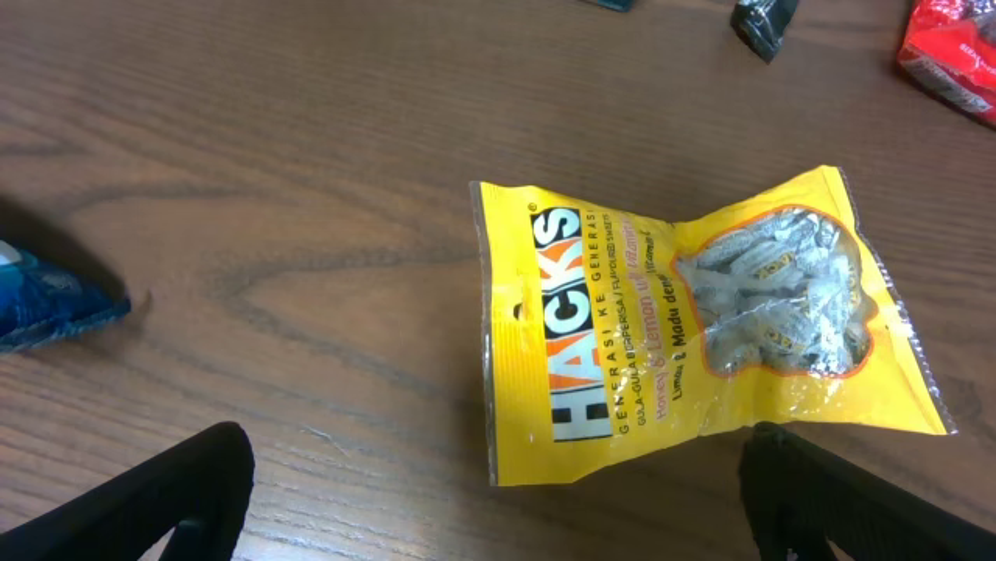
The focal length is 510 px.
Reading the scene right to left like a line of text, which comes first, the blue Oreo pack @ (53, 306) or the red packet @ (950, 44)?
The red packet.

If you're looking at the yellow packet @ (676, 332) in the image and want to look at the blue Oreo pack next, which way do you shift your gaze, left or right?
Left.

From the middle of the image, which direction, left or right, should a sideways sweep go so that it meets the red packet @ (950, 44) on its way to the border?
Right.

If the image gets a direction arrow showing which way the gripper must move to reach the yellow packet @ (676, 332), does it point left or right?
Right.

